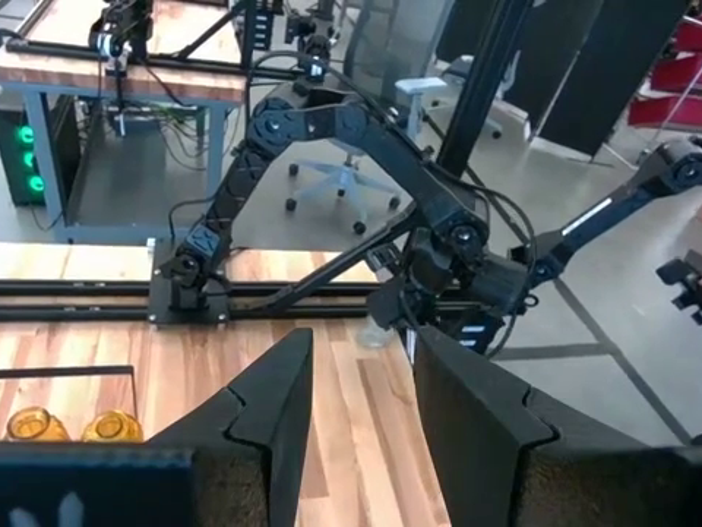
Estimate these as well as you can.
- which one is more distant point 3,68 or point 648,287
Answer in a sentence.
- Point 648,287 is the farther one.
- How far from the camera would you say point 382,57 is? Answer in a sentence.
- I'd say 2.45 m.
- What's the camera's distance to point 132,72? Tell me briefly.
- 1.50 m, roughly.
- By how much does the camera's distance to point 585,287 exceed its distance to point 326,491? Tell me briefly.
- Roughly 2.10 m farther from the camera.
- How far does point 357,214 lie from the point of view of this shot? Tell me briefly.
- About 2.60 m.
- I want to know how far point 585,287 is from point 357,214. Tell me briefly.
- Approximately 1.34 m.
